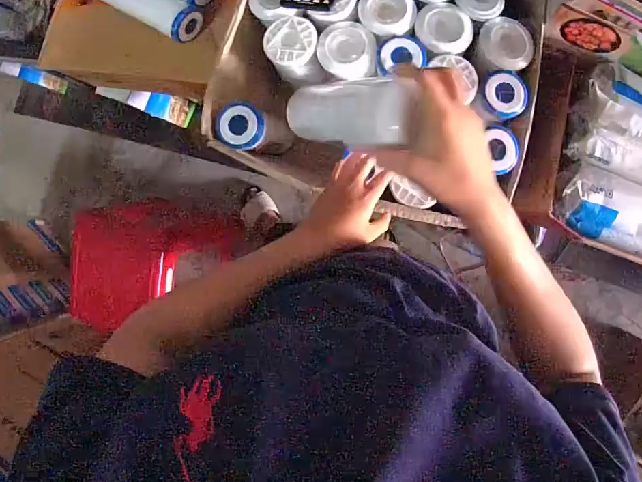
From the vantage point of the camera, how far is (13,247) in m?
1.12

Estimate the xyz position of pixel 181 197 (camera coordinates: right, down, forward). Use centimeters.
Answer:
(-44.9, -14.0, 129.8)

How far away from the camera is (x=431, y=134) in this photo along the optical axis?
299 mm

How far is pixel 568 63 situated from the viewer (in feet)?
1.51

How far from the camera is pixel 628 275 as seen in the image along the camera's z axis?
1272mm

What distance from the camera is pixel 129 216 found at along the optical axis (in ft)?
4.26

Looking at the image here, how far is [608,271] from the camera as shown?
1279mm

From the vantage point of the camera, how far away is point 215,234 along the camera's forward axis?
3.945ft

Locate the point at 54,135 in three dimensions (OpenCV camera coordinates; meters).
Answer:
(-1.040, -0.406, 1.362)

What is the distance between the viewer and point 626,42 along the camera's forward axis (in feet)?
1.28

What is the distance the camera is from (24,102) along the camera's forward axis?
1.35 meters
